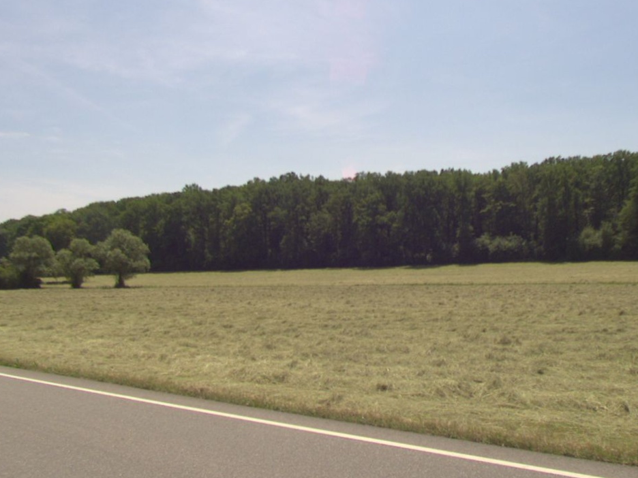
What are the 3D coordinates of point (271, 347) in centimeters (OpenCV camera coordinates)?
(-177, 399, 2556)

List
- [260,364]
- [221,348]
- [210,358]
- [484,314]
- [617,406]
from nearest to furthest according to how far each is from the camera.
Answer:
[617,406], [260,364], [210,358], [221,348], [484,314]

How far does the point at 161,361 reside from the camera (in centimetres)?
2312

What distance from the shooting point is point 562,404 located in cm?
1263

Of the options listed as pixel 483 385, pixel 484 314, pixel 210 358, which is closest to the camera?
pixel 483 385

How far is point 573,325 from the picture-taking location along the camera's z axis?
3194 cm

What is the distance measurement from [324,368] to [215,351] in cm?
683

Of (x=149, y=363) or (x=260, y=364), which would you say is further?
(x=149, y=363)

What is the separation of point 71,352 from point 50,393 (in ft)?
58.6

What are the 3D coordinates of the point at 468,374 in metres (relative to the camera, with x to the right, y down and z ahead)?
(3.74, 3.27, 16.64)

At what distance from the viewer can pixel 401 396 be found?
47.9 feet

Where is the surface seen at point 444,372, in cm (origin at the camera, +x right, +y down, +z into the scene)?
(315, 328, 1683)

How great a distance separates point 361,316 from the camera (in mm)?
45168

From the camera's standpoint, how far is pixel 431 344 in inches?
960

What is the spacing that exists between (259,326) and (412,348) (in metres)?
15.6

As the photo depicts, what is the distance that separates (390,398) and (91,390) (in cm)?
649

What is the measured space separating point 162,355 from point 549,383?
50.6 feet

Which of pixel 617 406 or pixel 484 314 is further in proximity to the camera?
pixel 484 314

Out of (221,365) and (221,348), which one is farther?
(221,348)

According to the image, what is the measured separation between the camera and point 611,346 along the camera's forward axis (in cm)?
2237

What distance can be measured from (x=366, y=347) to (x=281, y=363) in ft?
15.3

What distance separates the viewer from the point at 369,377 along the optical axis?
1780 cm

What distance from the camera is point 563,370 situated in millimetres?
17424
